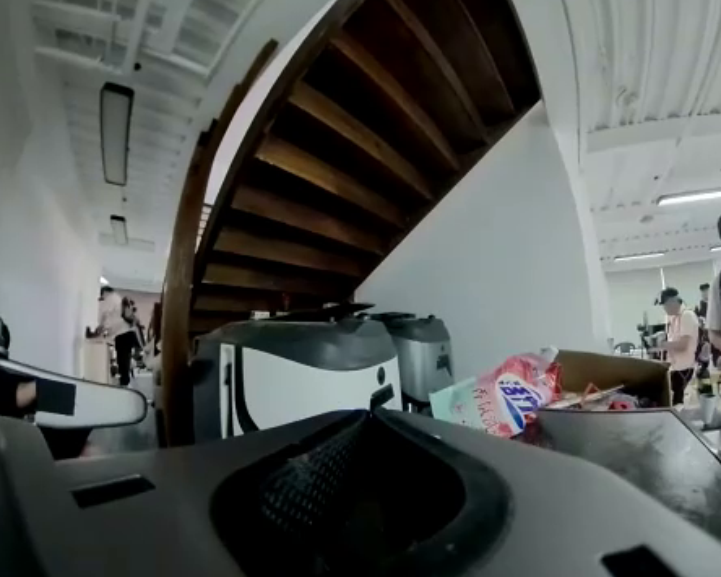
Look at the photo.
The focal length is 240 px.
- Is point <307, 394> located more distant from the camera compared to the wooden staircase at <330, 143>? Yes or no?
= No.
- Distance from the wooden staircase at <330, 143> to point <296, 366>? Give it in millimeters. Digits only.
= 1125
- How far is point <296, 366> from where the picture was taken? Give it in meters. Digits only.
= 0.577
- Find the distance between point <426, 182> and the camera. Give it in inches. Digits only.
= 66.5
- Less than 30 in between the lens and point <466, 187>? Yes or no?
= No.
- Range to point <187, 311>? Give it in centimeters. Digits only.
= 141.0
